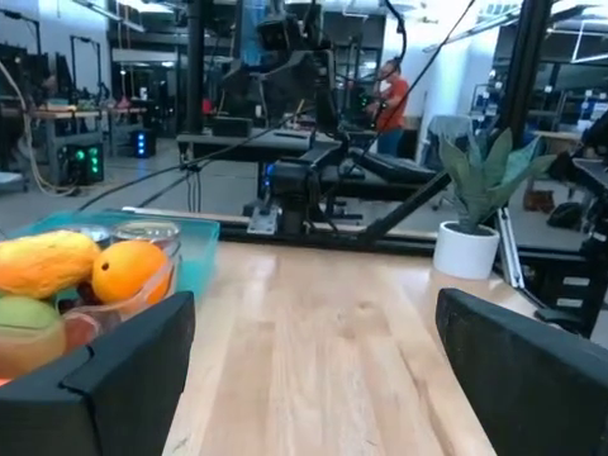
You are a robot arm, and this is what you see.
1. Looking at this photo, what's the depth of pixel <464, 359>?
9.5 centimeters
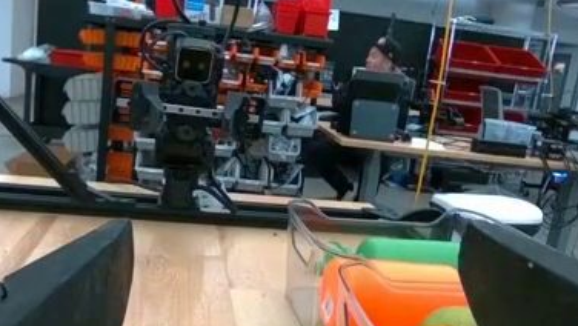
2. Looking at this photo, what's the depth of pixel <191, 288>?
54.6 centimeters
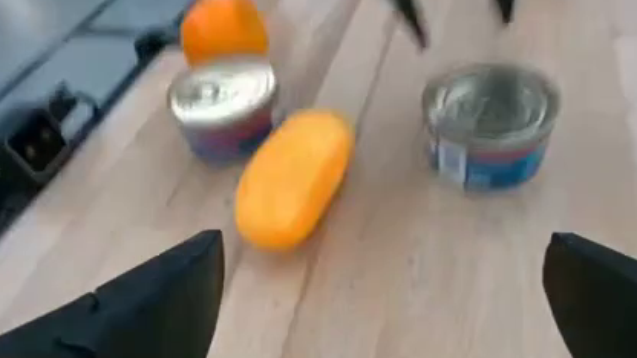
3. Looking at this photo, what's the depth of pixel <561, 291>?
9.7 centimeters
